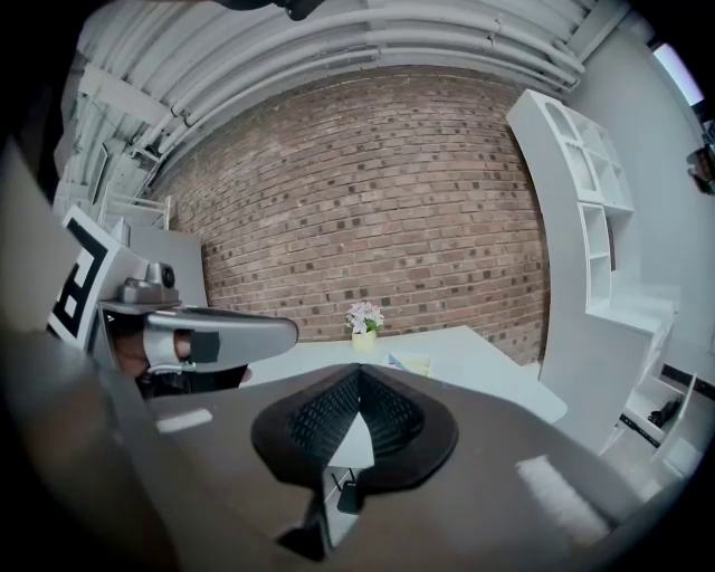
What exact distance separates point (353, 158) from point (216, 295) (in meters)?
1.234

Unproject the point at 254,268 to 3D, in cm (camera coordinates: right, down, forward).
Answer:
(-62.4, -8.5, 89.2)

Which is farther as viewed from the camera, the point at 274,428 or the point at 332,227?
the point at 332,227

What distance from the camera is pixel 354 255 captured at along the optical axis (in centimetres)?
80.9

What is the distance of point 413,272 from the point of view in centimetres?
78.0

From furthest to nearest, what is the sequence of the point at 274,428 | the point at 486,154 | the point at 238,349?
the point at 486,154 > the point at 238,349 > the point at 274,428

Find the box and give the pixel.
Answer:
(409, 364)

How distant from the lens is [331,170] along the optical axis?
0.782 metres

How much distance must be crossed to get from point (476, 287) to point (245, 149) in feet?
5.472

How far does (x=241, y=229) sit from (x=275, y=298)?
48.6 cm

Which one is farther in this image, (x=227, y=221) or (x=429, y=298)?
(x=227, y=221)

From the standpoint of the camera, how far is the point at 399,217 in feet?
2.510

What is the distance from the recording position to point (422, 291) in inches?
30.80

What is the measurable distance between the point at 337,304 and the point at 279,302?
0.340 m

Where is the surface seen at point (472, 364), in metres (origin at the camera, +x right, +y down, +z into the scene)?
(0.349, 0.256, 0.440)

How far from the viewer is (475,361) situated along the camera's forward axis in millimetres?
450

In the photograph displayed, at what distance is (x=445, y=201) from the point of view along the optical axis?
2.388 feet

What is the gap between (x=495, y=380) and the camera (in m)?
0.341
